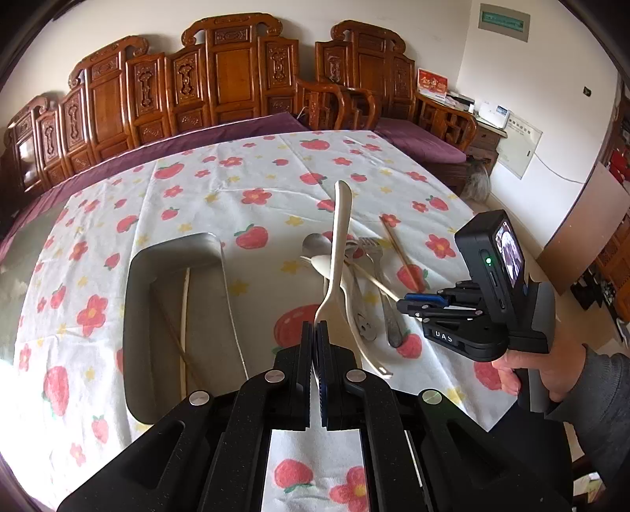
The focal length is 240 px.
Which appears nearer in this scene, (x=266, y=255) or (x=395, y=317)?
(x=395, y=317)

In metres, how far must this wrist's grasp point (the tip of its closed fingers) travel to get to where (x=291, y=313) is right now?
0.14

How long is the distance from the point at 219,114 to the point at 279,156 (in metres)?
0.80

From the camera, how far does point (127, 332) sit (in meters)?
0.18

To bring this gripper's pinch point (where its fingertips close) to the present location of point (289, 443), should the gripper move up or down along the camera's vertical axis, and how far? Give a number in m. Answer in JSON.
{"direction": "down", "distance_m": 0.128}

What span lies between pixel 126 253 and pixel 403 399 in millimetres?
416

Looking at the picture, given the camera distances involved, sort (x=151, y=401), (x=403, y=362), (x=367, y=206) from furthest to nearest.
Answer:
1. (x=367, y=206)
2. (x=403, y=362)
3. (x=151, y=401)

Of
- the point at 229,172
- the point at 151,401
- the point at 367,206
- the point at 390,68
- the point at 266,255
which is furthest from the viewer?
the point at 390,68

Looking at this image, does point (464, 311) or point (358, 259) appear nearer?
point (464, 311)

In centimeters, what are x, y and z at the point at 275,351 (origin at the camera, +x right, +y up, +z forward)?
(-4.1, -8.8, 24.1)

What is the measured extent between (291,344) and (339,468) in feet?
0.46

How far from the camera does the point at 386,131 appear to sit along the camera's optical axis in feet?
3.19

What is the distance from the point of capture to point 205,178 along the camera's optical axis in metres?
0.45

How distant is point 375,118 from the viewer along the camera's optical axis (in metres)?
0.75

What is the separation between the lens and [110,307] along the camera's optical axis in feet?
0.80

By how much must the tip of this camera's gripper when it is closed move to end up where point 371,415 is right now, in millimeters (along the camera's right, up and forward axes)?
(16, -7, -72)

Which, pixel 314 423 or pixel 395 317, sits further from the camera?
pixel 395 317

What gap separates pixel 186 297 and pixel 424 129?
1492mm

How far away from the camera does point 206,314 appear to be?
0.26 meters

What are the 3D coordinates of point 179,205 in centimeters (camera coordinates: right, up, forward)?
(-24.9, 11.4, 38.5)

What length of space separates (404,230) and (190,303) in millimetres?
340

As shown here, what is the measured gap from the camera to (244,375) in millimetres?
221

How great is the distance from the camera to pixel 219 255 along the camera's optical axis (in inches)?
11.45

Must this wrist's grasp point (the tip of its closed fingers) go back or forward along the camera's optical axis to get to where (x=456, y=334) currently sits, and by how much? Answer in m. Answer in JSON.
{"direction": "forward", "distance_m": 0.042}

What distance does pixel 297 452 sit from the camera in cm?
17.6

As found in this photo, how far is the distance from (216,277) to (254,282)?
0.05 m

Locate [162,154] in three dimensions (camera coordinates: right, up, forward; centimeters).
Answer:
(-63.0, 46.7, 77.5)
